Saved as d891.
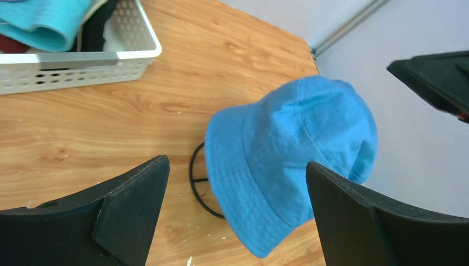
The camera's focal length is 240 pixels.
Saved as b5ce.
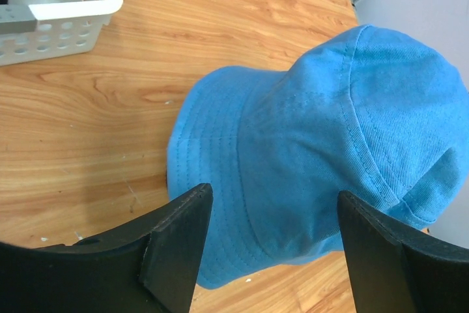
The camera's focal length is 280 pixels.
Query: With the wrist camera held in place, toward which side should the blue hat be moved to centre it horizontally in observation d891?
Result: left
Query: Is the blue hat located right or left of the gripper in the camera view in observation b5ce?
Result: right
